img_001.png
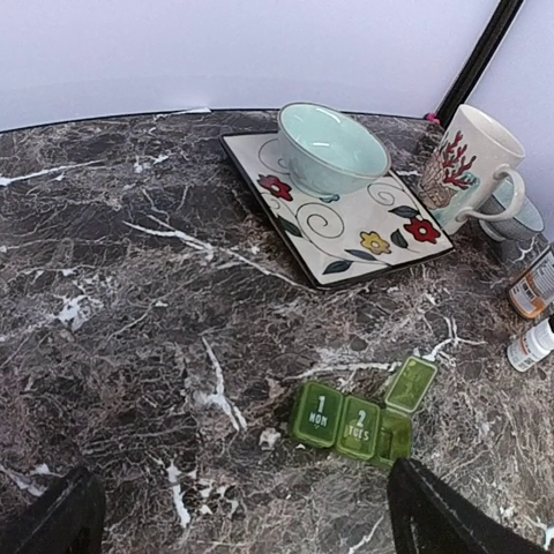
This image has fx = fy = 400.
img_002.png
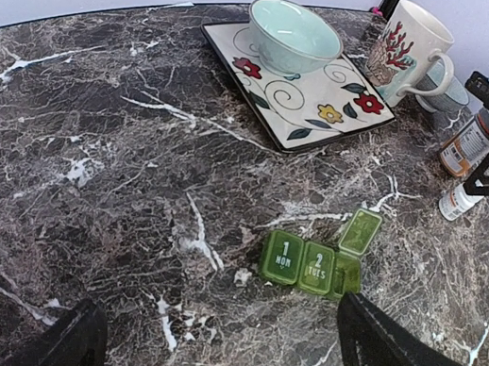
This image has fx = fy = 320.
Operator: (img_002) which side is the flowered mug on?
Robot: right
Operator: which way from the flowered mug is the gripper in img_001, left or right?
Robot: left
